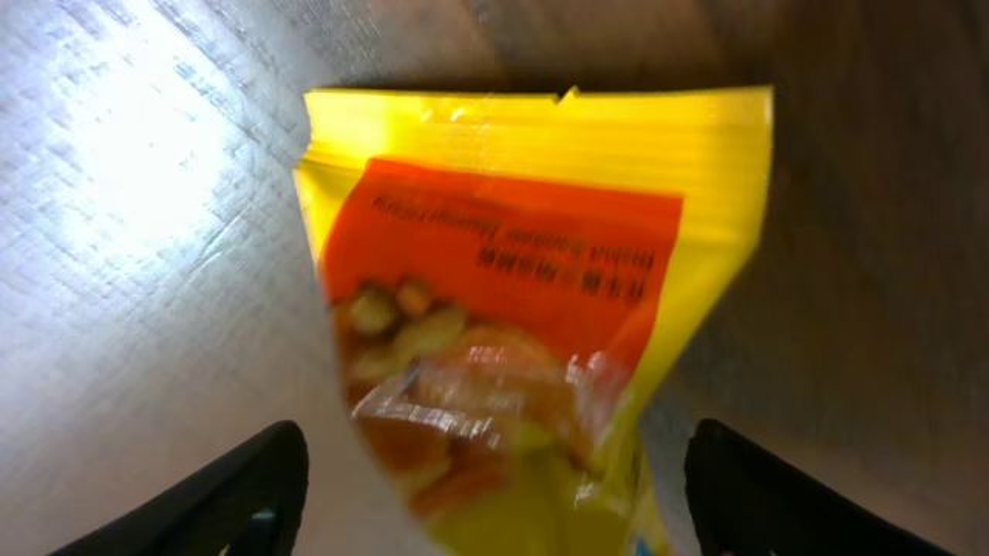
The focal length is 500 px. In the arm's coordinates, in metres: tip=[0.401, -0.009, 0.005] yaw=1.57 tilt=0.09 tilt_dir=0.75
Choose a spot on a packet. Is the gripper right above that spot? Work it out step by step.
Packet: pixel (526, 309)
Where the gripper would land: (484, 395)
Offset right in the picture ≈ 0.003 m
Offset up in the picture ≈ 0.046 m
Picture right, in the arm's axes = (cos(yaw), sin(yaw)) = (cos(1.57), sin(1.57)) = (0.001, 1.000)
Picture up, in the arm's axes = (-sin(yaw), cos(yaw)) = (-1.000, 0.001)
Move = offset right × picture right + offset up × picture up = 0.003 × (0.001, 1.000) + 0.046 × (-1.000, 0.001) = (-0.046, 0.003) m
Target = tip + move = (0.401, -0.009) + (-0.046, 0.003) = (0.355, -0.006) m
Distance to move = √((-0.046)² + 0.003²) = 0.046 m
Lined up (within 0.02 m)? 0.046 ≥ 0.02, so no
